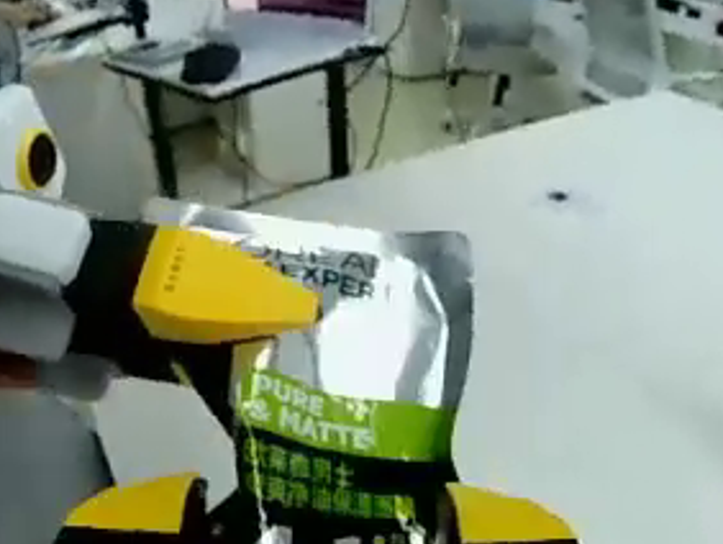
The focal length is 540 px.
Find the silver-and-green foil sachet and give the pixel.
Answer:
(347, 483)

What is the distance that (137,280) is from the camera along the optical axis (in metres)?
0.134

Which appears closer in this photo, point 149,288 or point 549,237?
point 149,288

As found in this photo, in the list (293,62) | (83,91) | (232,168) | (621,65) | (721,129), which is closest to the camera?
(293,62)

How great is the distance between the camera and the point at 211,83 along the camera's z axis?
1.773 feet

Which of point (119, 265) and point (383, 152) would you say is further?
point (383, 152)

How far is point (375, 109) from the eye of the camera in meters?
2.981

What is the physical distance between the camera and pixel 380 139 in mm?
2612

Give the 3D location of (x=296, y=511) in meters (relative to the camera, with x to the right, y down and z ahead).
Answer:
(-0.015, 0.058, 0.122)

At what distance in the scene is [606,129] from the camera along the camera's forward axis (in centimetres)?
76.3

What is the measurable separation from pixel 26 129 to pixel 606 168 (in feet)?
2.119

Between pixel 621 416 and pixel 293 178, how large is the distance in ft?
6.459

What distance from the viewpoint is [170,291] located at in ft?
0.443

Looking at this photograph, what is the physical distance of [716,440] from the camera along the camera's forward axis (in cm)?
28.7

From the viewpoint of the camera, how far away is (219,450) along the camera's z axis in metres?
0.304

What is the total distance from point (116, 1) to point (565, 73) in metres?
1.944

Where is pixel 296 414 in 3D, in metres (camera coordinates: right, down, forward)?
(-0.016, 0.036, 0.134)

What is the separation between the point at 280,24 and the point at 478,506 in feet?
2.349
